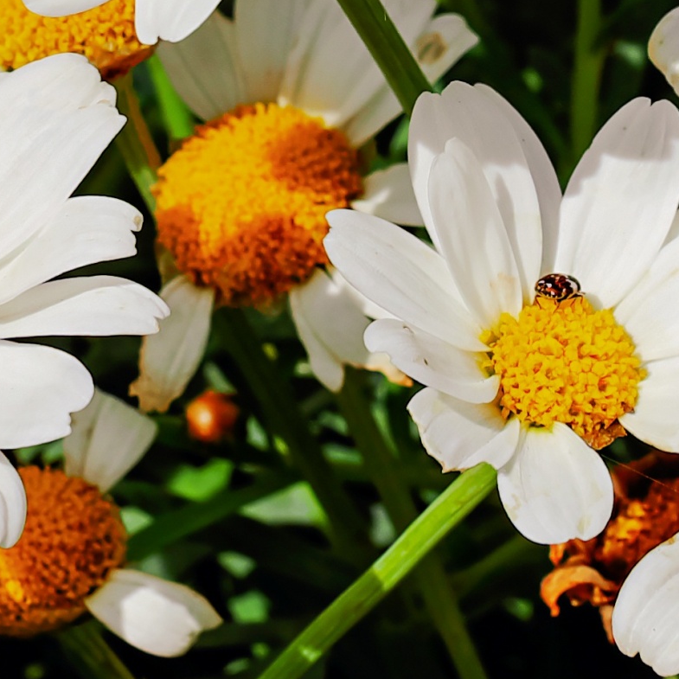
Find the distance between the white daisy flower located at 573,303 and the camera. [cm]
approx. 22.0 centimetres
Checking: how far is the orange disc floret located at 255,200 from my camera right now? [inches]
approx. 9.4 inches
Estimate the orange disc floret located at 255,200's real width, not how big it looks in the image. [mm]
approx. 15 millimetres
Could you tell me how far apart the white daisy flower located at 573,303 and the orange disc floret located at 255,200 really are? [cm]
approx. 3.0 centimetres
